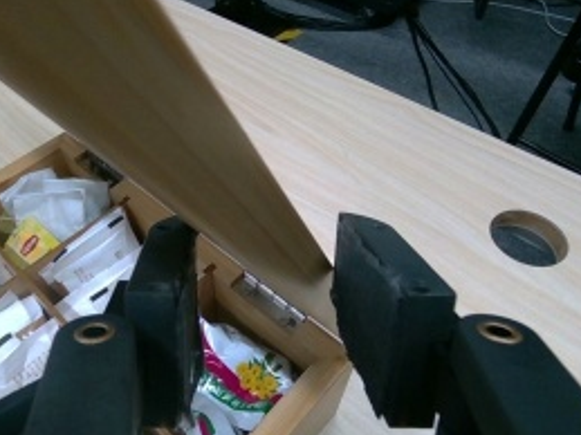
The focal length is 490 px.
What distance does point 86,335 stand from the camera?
66 millimetres

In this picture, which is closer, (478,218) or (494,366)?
(494,366)

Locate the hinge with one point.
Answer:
(270, 294)

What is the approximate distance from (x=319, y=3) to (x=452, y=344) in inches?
73.07

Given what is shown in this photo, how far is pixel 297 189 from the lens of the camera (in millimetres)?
383

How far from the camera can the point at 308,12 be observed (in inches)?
69.05

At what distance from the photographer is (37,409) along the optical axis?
0.167ft

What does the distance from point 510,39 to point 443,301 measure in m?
1.89

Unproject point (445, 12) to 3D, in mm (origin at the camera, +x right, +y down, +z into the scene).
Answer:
(544, -735, 1831)

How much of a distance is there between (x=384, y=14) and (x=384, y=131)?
1.47m

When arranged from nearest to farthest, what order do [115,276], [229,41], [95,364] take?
[95,364] → [115,276] → [229,41]

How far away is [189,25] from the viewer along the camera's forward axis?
537 millimetres

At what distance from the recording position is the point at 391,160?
40.9cm

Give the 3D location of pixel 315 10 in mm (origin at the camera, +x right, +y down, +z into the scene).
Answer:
(82, -740, 1765)

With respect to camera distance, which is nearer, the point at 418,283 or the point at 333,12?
the point at 418,283

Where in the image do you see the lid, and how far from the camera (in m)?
(120, 95), 0.049 m

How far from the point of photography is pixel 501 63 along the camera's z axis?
1.62 m

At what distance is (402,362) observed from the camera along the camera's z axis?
3.07 inches

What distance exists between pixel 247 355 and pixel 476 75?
1.55 meters
